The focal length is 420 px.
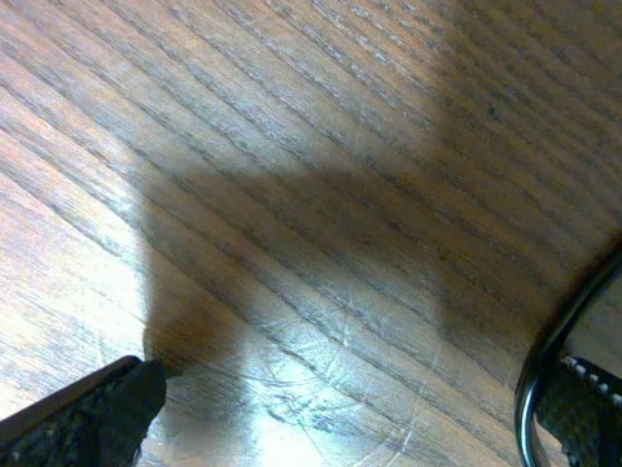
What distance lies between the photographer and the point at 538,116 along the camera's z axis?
7.5 centimetres

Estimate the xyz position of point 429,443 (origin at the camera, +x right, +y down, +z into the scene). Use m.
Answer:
(0.029, 0.051, 0.099)

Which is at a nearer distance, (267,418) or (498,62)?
(498,62)

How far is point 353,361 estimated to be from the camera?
0.095 m

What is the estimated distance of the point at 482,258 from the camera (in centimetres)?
8.4

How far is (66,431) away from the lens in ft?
0.225

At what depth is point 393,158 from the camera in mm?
81

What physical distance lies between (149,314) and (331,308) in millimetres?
41

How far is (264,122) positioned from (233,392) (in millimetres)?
63

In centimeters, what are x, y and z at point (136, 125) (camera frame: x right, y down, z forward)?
(-3.4, -2.1, 8.6)

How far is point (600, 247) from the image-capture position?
0.080m

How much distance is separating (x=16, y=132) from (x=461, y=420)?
11.4cm

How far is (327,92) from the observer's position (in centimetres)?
7.9

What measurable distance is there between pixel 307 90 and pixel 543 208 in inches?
2.04

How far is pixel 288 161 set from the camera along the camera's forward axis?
84mm

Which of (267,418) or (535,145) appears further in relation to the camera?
(267,418)

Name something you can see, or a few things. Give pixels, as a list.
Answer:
- black cable [556,350]
